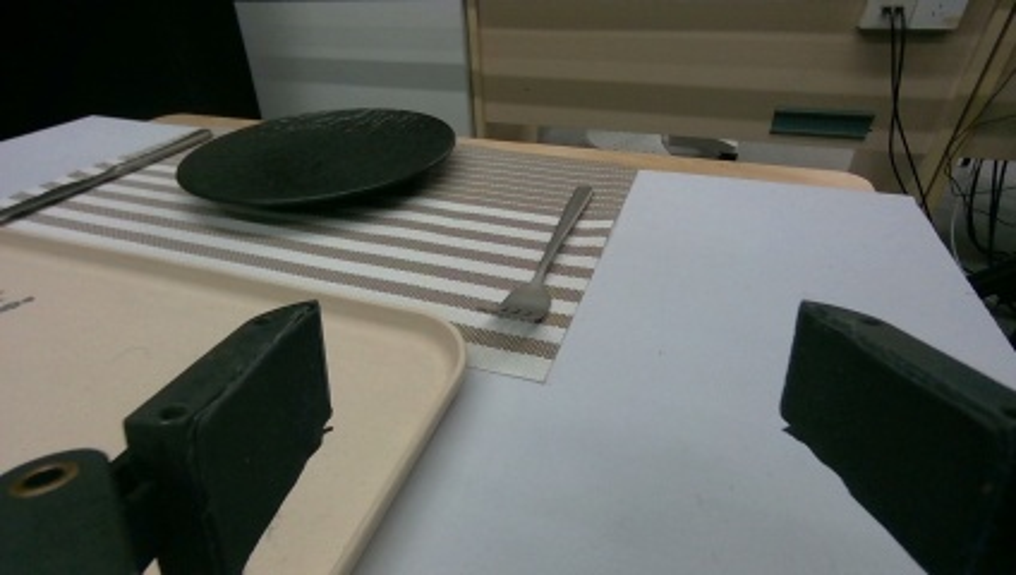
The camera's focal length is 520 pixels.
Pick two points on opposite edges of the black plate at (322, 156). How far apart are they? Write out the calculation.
Actual size: about 20.0 cm
Edges: (178, 179), (452, 136)
Apparent size = sqrt((452 - 178)^2 + (179 - 136)^2) = 277 px
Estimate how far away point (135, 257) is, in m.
0.294
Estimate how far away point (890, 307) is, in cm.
25.6
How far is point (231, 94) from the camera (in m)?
1.301
